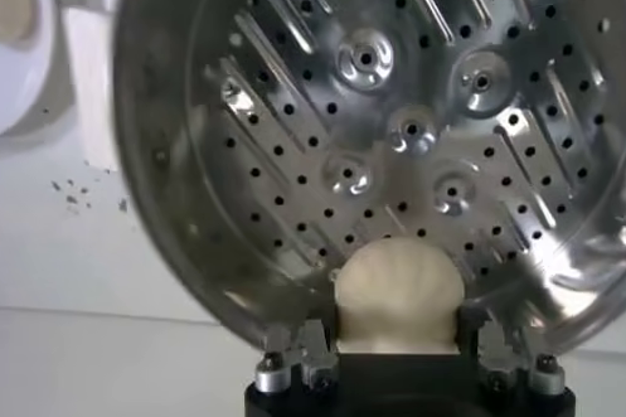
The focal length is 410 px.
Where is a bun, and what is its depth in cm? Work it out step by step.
Location: (397, 295)
Endpoints: (334, 295), (464, 295)
Apparent size = 464 − 334 = 130 px
Actual size ≈ 7.3 cm
Distance = focal length × actual size ÷ apparent size = 410 × 7.3 ÷ 130 = 23.0 cm
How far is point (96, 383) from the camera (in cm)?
40.6
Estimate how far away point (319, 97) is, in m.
0.259
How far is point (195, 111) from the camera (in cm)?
24.7
